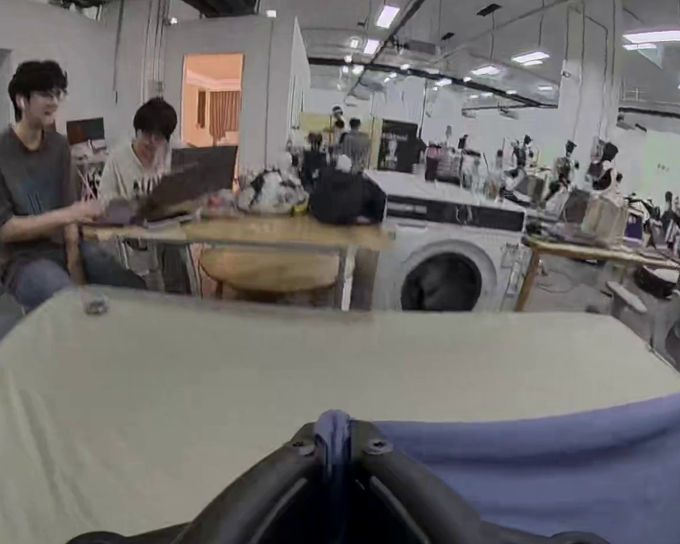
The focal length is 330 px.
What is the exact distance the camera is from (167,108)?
1.306m

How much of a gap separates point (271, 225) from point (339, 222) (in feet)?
0.721

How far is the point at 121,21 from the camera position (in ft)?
11.784

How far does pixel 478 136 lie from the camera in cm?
711.2

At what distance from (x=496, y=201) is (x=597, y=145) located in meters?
5.927

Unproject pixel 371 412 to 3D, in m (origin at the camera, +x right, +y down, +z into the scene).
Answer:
(0.059, 0.258, 0.572)

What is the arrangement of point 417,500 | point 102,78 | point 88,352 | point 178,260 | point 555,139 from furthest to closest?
1. point 555,139
2. point 102,78
3. point 178,260
4. point 88,352
5. point 417,500

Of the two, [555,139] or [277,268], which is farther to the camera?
[555,139]

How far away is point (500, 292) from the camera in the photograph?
130.5 cm

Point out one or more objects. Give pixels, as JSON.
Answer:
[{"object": "cloth", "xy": [576, 473]}]

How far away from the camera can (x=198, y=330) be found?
0.741 metres

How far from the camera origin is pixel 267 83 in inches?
199.40

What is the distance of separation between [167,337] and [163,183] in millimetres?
466

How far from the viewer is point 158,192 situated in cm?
87.3

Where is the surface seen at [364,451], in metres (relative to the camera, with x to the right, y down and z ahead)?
(0.007, 0.052, 0.087)

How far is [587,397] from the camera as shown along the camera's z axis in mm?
610

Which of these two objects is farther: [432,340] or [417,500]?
[432,340]

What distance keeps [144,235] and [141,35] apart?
5440 mm
